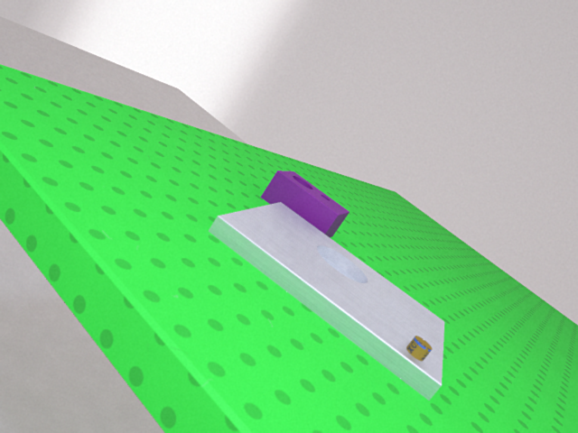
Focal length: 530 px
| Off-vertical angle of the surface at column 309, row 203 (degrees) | 0 |
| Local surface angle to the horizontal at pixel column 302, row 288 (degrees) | 90 |
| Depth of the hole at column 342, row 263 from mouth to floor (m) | 0.01 |
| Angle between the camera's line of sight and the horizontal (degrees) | 14 |
